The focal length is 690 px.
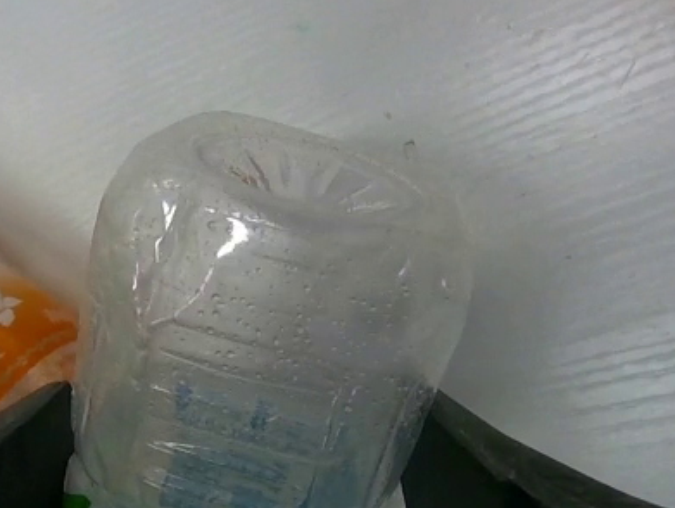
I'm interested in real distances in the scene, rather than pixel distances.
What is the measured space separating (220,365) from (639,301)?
11.4 centimetres

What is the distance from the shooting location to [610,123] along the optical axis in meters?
0.18

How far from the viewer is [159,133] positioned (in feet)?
0.67

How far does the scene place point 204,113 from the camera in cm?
19.9

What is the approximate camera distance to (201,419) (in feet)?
0.38

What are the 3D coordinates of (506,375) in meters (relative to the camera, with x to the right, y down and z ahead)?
(0.045, 0.033, 0.186)

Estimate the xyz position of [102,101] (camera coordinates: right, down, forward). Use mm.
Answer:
(-72, -47, 207)

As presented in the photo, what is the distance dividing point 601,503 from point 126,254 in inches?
3.28

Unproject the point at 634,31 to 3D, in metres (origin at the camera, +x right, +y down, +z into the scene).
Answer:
(0.070, -0.052, 0.174)

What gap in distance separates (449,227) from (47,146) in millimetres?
128

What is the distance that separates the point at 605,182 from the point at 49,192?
0.533 feet

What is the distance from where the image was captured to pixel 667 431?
0.18 m

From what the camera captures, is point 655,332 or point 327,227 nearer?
point 327,227

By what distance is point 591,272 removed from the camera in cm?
17.9

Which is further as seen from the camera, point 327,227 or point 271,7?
point 271,7

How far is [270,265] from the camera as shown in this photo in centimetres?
11.5

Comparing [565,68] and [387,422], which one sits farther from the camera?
[565,68]

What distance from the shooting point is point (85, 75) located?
20.8cm

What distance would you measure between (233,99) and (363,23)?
1.62 inches

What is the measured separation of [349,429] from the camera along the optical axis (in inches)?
4.70

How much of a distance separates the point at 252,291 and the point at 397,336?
0.089 ft
